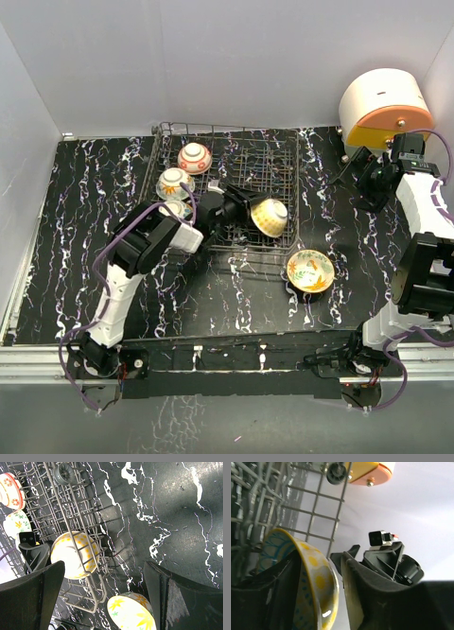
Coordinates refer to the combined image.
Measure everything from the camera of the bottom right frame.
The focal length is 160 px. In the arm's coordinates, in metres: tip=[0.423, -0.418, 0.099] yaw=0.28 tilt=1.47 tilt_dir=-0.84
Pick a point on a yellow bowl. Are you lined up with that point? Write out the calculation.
Yellow bowl: at (315, 585)
Where the gripper would land if lowered straight down: (237, 536)
Gap right in the picture ≈ -0.001 m
Gap up in the picture ≈ 0.042 m (as if seen from straight overhead; perspective puts the point's pixel below the landing spot)
Picture right, in the arm's axes = (cos(yaw), sin(yaw)) = (cos(0.28), sin(0.28)) = (0.961, 0.276)
Picture up, in the arm's axes = (-sin(yaw), cos(yaw)) = (-0.276, 0.961)
Move = gap right × picture right + gap up × picture up = -0.001 × (0.961, 0.276) + 0.042 × (-0.276, 0.961) = (-0.013, 0.040) m
Target = tip + move = (0.423, -0.418) + (-0.013, 0.040) = (0.410, -0.378) m
Distance to move = √((-0.013)² + 0.040²) = 0.042 m
Lined up (within 0.02 m)? 0.042 ≥ 0.02, so no
